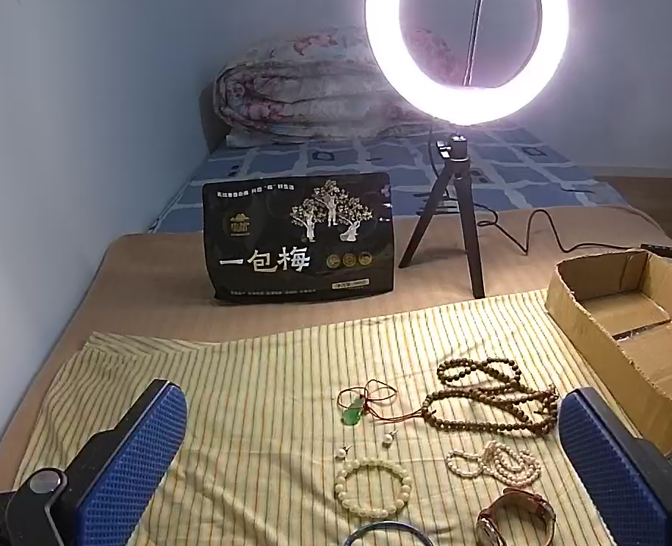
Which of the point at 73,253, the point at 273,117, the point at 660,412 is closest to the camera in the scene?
the point at 660,412

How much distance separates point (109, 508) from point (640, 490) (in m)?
0.102

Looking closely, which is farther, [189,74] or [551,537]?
[189,74]

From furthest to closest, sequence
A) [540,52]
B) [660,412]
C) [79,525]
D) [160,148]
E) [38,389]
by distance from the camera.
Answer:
1. [160,148]
2. [540,52]
3. [38,389]
4. [660,412]
5. [79,525]

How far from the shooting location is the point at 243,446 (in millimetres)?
378

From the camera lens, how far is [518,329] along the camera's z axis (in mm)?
485

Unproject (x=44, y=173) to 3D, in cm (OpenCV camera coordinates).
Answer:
(-39.3, -12.9, 50.6)

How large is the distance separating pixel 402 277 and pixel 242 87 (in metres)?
0.855

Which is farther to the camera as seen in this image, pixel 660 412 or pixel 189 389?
pixel 189 389

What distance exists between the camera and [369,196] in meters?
0.551

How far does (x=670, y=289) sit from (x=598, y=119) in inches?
64.19

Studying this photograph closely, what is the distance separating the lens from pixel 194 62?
1.123m

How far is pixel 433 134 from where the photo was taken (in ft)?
4.274

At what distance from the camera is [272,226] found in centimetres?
54.8

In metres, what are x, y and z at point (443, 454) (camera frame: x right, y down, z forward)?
(0.089, 0.155, 0.355)

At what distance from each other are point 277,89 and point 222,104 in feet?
0.534

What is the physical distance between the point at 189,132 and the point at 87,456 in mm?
1166

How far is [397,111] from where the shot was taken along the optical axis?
4.127 feet

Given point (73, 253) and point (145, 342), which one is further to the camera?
point (73, 253)

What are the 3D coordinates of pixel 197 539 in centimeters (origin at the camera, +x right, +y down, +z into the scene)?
(-11.0, 20.6, 29.6)

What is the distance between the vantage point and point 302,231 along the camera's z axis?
551 mm

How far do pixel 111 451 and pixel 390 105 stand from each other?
1296mm

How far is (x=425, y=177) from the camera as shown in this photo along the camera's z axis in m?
0.990
